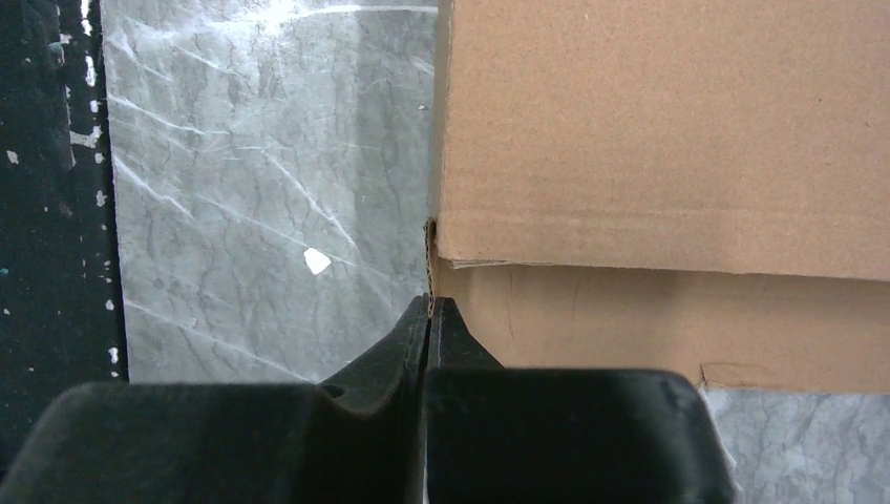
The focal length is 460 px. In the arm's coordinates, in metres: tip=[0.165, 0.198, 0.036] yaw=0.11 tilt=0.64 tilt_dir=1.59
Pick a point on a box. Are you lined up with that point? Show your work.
Box: at (662, 135)
Going straight down, the gripper lands at: (434, 287)
Offset right in the picture ~ 0.053 m
Offset up in the picture ~ 0.053 m
Picture right, in the arm's axes = (cos(yaw), sin(yaw)) = (cos(0.11), sin(0.11)) = (0.994, 0.110)
Picture up, in the arm's axes = (-sin(yaw), cos(yaw)) = (-0.110, 0.994)
Move = offset right * picture right + offset up * picture up = 0.053 * (0.994, 0.110) + 0.053 * (-0.110, 0.994) = (0.047, 0.059) m
Target = tip + move = (0.165, 0.198) + (0.047, 0.059) = (0.212, 0.257) m
Distance to move = sqrt(0.047**2 + 0.059**2) = 0.075 m
Lined up (within 0.02 m)? 0.075 >= 0.02, so no
